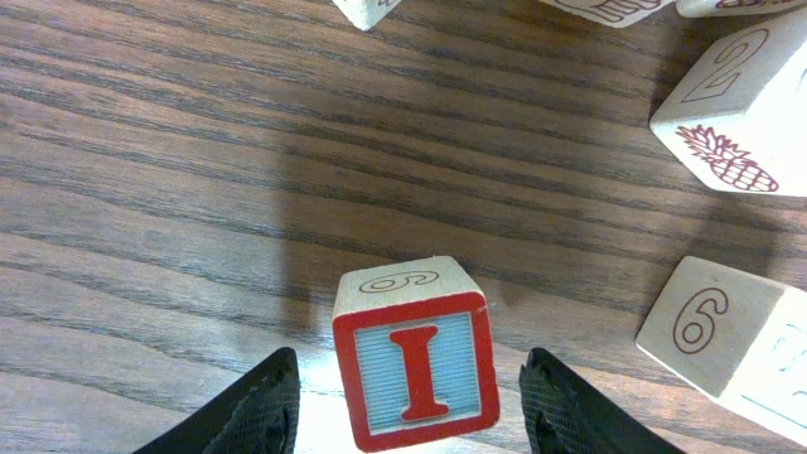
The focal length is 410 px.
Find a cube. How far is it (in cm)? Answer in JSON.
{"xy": [726, 121], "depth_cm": 8.4}
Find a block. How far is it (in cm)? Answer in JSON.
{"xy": [412, 342], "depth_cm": 7.7}
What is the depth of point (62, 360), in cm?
10.2
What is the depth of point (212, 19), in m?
0.093
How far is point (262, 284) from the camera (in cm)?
10.4
